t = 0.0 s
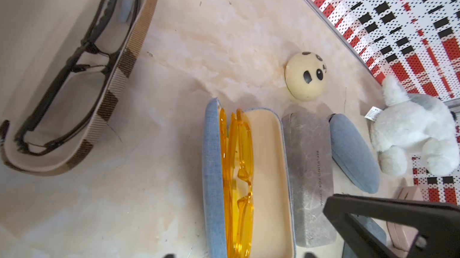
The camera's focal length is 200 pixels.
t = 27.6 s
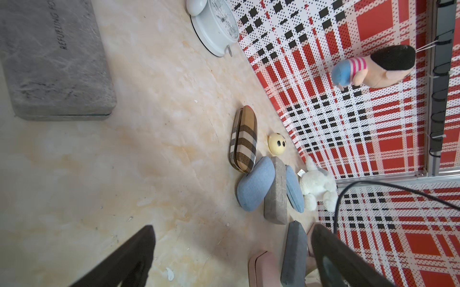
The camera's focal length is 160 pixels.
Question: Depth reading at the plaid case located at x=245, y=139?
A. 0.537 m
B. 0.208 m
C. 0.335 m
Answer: C.

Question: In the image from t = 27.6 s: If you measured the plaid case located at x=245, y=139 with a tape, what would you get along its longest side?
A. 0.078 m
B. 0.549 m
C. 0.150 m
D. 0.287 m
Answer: C.

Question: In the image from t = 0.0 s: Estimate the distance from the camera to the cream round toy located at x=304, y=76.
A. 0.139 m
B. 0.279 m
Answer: B.

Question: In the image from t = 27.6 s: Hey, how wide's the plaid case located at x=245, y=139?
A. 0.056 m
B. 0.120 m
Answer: A.

